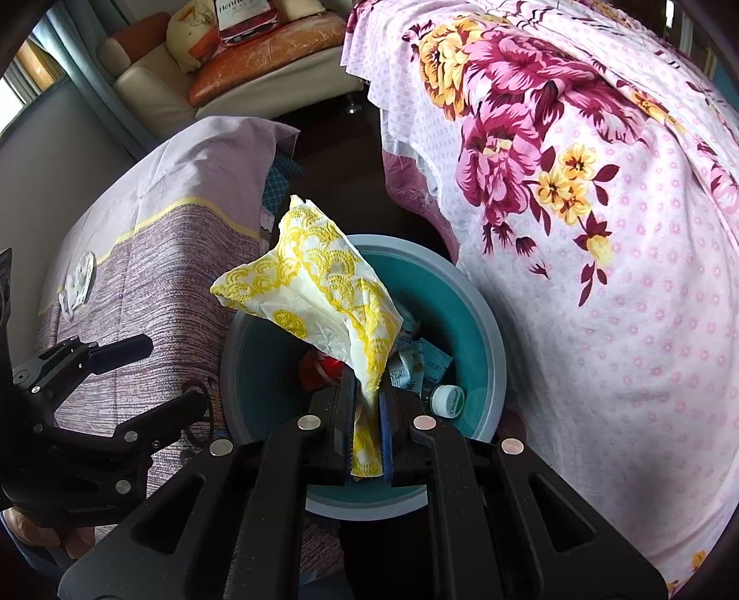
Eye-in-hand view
How far back from the lens is the yellow-patterned wrapper located at (x=319, y=295)? Use cm. Use a full sentence.
Answer:
From the lens, the yellow-patterned wrapper located at (x=319, y=295) is about 11.8 cm away.
Give me the direct distance from the point at (x=520, y=348) to the yellow-patterned wrapper located at (x=319, y=295). Use cm. Use a full sentence.
Answer:
The real-world distance between the point at (x=520, y=348) and the yellow-patterned wrapper located at (x=319, y=295) is approximately 19.4 cm.
What's the as-the-crow-flies distance from the point at (x=212, y=266) to the teal bin located at (x=489, y=323)? Use cm. Use a full sentence.
Answer:
The 3D distance between the point at (x=212, y=266) and the teal bin located at (x=489, y=323) comes to 25.0 cm.
Pick the nearer of the teal bin located at (x=489, y=323) and the point at (x=212, y=266). Use a full sentence.
Answer:
Between the point at (x=212, y=266) and the teal bin located at (x=489, y=323), the nearer to the camera turns out to be the teal bin located at (x=489, y=323).
Camera-to-point at (x=435, y=282) range? Use cm. Use a full sentence.
Answer:
From where the picture was taken, the point at (x=435, y=282) is about 23.8 cm away.
Where along the depth axis is the point at (x=496, y=141), counting from the camera? Use cm. Use a full sentence.
Answer:
The distance from the camera to the point at (x=496, y=141) comes out to 17.9 cm.
Say whether the point at (x=416, y=79) sits closer to the lens than the point at (x=520, y=348) does.
Answer:
Nope
